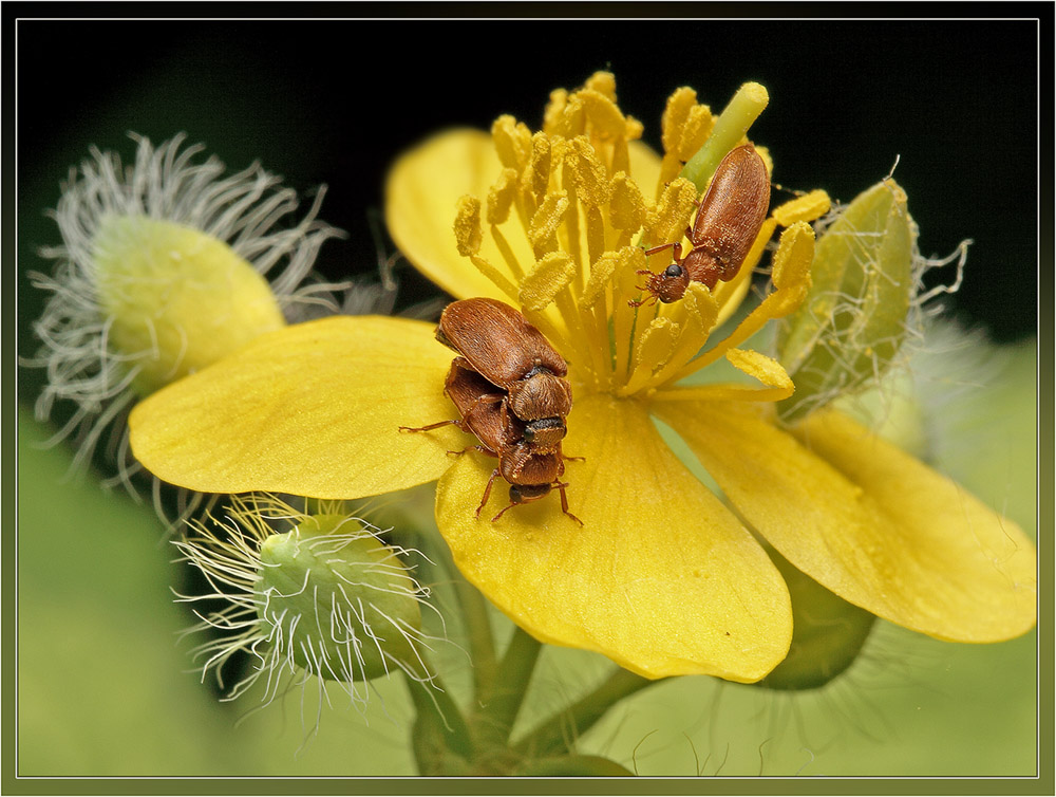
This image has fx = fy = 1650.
What's the distance to the green sepal near (851,302) from the camera position (metres)? Leave out the unit. 0.039
What's the distance to the yellow petal near (869,520) from the camera position (metres)? Leave out the unit. 0.039
What's the distance to the point at (709,618) from the camera position (metres)? Leave out the unit. 0.034
What's the distance to the yellow flower near (624,378) from the camera position (metres)? Leave out the unit. 0.037
What's the distance to the green flower bud near (165,280) from the camera position (metres)? Leave out the unit. 0.042
What's the distance to the point at (640,458) from the camera position (metres)? Leave out the unit. 0.036
Where along the depth axis is the point at (93,182), counting from the camera (metres)? Leave out the unit. 0.044
